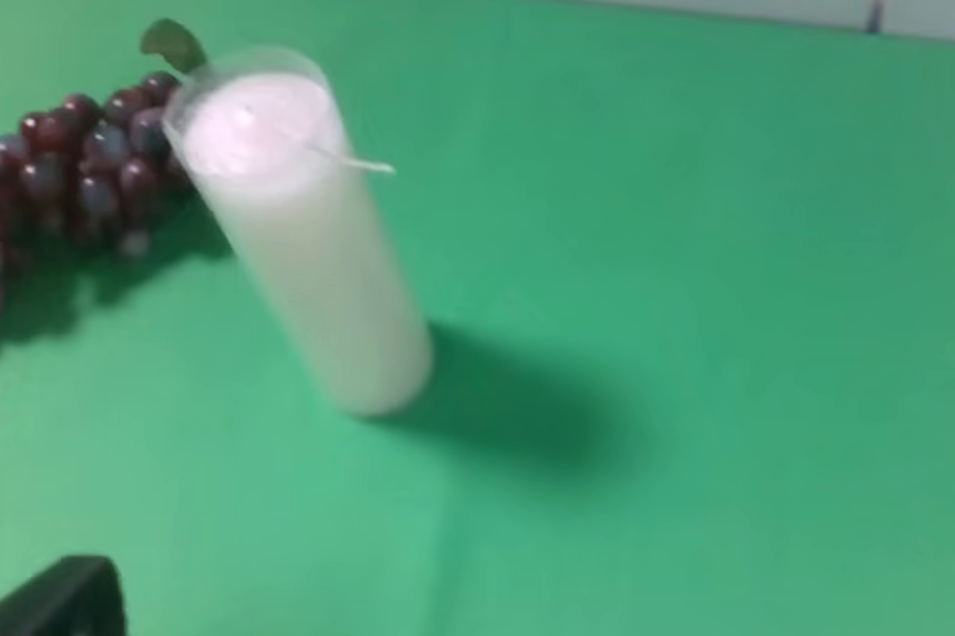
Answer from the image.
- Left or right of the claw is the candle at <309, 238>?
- Pretty sure it's left.
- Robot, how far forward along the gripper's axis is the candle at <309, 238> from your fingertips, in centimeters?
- The candle at <309, 238> is 23.6 centimeters ahead.
